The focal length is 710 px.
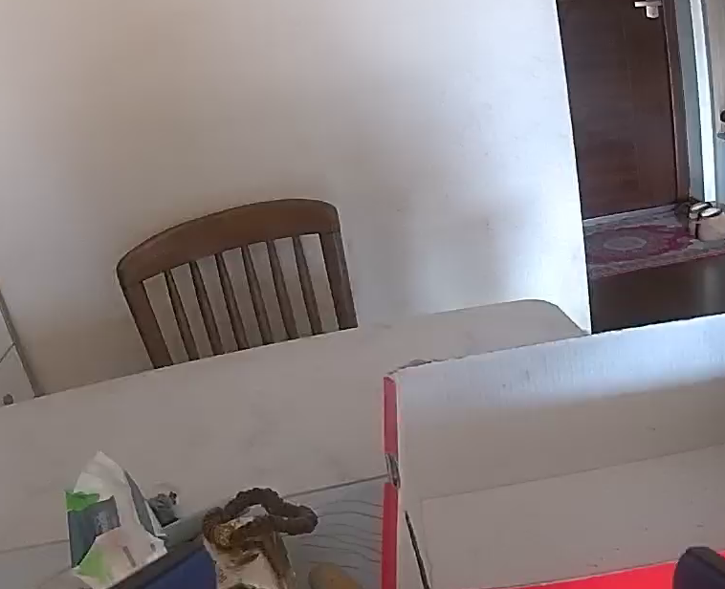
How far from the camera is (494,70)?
4.460 ft

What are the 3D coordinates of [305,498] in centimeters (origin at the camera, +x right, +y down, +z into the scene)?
(-4.6, 15.6, 53.3)

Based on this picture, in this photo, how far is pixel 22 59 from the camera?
1261 mm

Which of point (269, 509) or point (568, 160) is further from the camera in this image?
point (568, 160)

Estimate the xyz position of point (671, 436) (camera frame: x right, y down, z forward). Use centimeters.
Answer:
(22.0, 9.9, 46.7)

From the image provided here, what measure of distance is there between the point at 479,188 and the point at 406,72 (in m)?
0.285

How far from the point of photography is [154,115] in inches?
52.53

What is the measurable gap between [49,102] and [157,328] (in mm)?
512

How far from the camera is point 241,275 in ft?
4.635

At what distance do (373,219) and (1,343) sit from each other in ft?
2.714

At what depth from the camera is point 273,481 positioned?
1.845 feet

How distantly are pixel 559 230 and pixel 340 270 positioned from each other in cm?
48.4

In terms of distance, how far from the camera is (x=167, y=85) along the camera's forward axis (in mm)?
1316

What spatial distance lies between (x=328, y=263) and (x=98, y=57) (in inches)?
24.38

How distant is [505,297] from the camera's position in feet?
5.031

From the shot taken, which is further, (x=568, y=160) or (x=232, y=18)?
(x=568, y=160)

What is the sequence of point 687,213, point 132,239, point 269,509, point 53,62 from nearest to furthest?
point 269,509 → point 53,62 → point 132,239 → point 687,213

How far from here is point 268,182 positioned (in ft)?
4.605

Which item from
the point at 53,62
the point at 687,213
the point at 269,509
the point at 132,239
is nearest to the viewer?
the point at 269,509

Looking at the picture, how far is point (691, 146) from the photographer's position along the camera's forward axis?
9.730 ft

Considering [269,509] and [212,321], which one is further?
[212,321]

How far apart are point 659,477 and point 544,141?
42.37 inches

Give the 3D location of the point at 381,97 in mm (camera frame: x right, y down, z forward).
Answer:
(30, -388, 1362)
